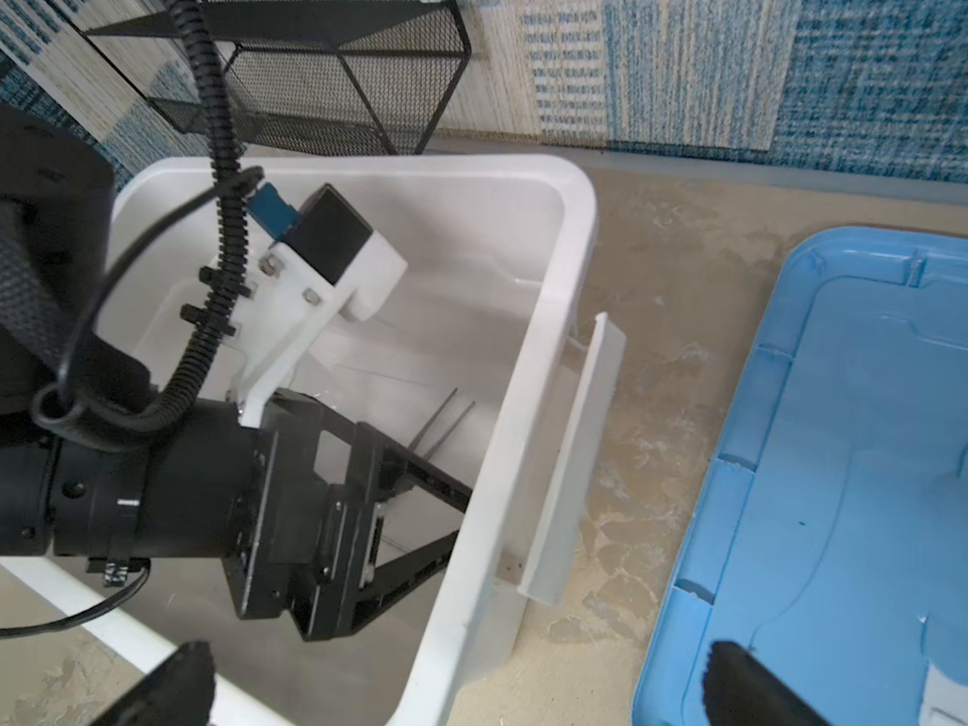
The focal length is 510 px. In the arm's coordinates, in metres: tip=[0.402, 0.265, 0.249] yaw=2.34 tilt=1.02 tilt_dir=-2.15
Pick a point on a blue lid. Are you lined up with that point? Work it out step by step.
Blue lid: at (937, 524)
Where the gripper would land if it went straight down: (592, 689)
Error right in the picture: about 0.183 m
Error up in the picture: about 0.067 m
Picture right, in the arm's axes = (cos(yaw), sin(yaw)) = (cos(2.34), sin(2.34)) = (-0.696, 0.718)
Picture up, in the arm's axes = (-sin(yaw), cos(yaw)) = (-0.718, -0.696)
Move = error right * picture right + error up * picture up = 0.183 * (-0.696, 0.718) + 0.067 * (-0.718, -0.696) = (-0.175, 0.085) m
New position = tip + move = (0.402, 0.265) + (-0.175, 0.085) = (0.227, 0.350) m
Length of the move = sqrt((-0.175)^2 + 0.085^2) = 0.195 m
Lined up (within 0.02 m)? 0.195 >= 0.02, so no
